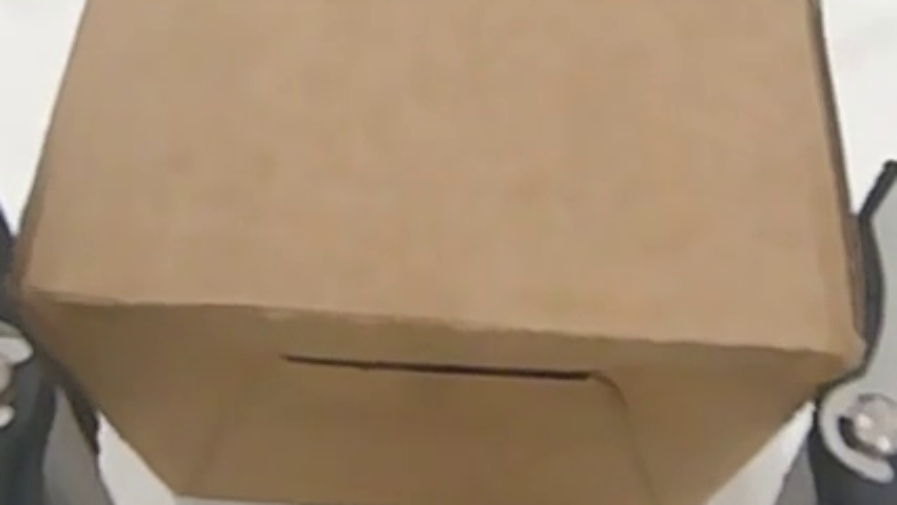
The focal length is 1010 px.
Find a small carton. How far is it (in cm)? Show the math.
Pixel: (441, 59)
Endpoints: (50, 118), (843, 171)
Size in pixels = sqrt((843 - 50)^2 + (171 - 118)^2) = 795 px
Real size: about 7.7 cm
Depth = focal length * real size / size in pixels = 1010 * 7.7 / 795 = 9.8 cm
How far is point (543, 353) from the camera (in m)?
0.092
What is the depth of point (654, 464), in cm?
12.1
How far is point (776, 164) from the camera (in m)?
0.096
